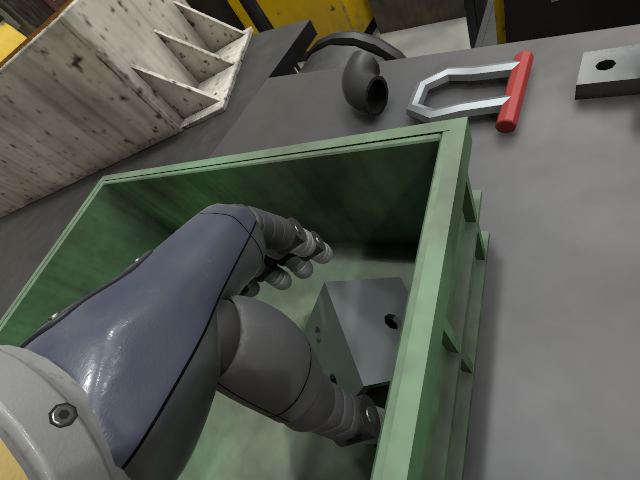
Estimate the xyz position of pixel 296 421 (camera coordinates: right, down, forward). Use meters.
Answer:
(-0.008, 0.062, 0.114)

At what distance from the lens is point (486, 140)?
0.915 feet

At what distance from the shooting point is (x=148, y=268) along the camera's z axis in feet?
0.31

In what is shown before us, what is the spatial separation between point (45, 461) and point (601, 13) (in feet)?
2.83

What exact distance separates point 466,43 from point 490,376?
5.741 ft

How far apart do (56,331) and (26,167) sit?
88.7cm

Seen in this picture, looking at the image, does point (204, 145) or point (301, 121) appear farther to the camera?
point (204, 145)

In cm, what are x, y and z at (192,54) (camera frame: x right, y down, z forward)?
(-23.6, -34.3, 61.7)

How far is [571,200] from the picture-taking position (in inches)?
8.73

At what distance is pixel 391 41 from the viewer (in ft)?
6.03

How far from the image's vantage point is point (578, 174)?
0.749 feet

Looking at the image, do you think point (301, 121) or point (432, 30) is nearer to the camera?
point (301, 121)

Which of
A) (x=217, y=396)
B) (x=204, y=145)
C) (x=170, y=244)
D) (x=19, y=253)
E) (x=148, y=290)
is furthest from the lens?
(x=19, y=253)

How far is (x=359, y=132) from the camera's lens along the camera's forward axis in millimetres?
364

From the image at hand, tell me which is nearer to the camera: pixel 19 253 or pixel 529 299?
pixel 529 299

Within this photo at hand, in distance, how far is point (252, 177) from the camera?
24.1 centimetres

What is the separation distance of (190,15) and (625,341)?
2.670ft

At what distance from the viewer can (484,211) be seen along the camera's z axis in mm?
247

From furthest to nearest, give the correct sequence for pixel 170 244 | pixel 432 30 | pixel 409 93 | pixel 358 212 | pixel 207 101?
pixel 432 30, pixel 207 101, pixel 409 93, pixel 358 212, pixel 170 244

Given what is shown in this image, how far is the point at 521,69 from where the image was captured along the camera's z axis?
281 mm

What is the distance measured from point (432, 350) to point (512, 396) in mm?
107

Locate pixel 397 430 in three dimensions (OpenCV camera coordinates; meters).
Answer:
(0.024, 0.059, 0.104)

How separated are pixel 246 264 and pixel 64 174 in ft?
2.72
